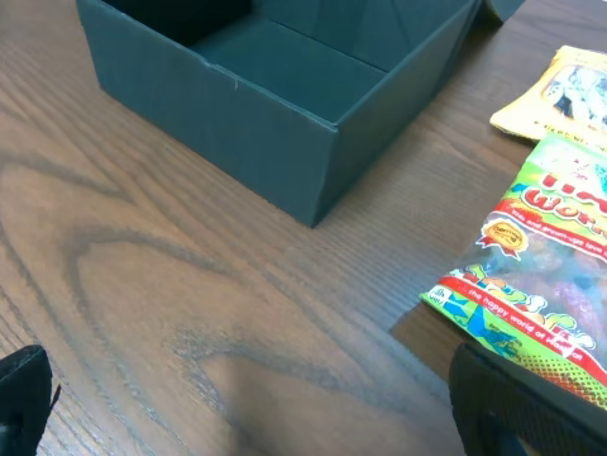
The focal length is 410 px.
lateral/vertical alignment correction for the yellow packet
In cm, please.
right: 24.6 cm, then up: 3.0 cm
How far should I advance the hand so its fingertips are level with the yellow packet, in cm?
23.5 cm
